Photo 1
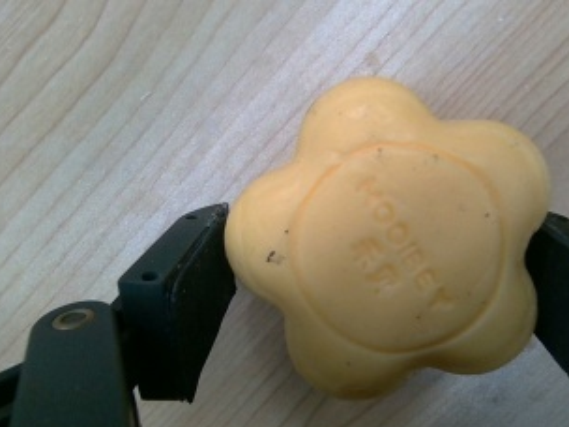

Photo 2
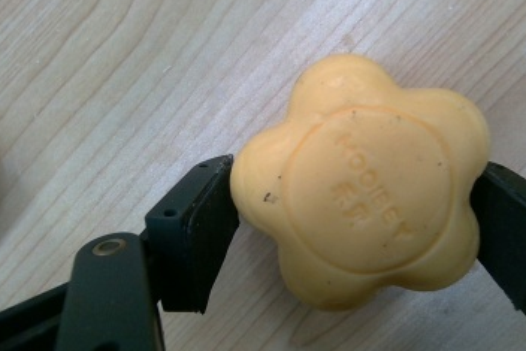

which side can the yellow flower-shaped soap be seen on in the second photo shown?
right

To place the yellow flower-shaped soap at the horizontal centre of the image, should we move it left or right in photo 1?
left

